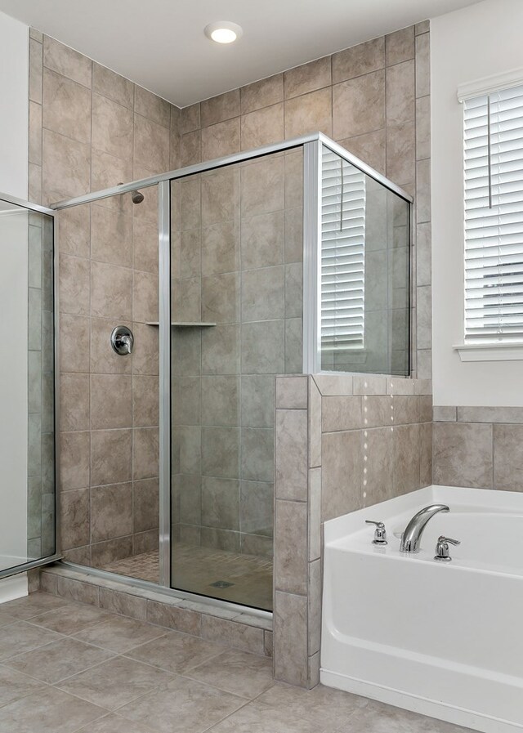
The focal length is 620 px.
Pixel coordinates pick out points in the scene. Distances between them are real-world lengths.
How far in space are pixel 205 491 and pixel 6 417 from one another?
0.95m

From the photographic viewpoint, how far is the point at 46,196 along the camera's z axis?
116 inches

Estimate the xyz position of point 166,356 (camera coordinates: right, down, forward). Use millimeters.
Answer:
(-384, -40, 2490)

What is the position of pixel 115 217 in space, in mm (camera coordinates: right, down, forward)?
(-658, -671, 2781)

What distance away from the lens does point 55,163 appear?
2979 millimetres

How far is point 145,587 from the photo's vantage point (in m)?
2.51

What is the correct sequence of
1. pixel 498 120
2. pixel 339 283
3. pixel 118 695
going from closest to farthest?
pixel 118 695 → pixel 339 283 → pixel 498 120

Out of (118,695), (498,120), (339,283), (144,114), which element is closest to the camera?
(118,695)

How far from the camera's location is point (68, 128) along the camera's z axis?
3043 millimetres

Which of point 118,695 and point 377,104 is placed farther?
point 377,104

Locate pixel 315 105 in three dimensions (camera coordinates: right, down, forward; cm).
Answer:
(28, -135, 318)

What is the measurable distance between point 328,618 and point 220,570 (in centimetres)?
53

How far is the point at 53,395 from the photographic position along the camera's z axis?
287 centimetres

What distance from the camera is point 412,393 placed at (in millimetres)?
2605

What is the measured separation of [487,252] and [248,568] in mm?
1646

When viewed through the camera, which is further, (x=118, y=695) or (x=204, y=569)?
(x=204, y=569)

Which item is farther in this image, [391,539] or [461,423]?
[461,423]

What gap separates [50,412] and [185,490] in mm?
848

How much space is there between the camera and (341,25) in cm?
288

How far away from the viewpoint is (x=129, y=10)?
2.76m

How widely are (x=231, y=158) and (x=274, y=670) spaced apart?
1.78m

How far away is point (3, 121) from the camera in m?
2.75

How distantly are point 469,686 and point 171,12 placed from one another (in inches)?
113
